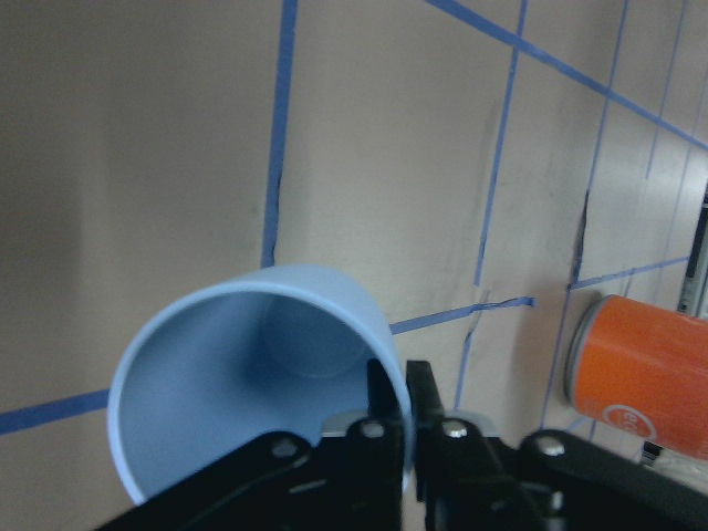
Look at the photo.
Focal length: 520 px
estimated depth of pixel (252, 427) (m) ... 0.181
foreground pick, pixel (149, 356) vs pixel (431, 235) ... pixel (149, 356)
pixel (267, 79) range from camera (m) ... 0.268
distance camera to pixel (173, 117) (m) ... 0.237
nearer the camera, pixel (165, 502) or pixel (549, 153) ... pixel (165, 502)
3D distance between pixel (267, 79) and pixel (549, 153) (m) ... 0.354
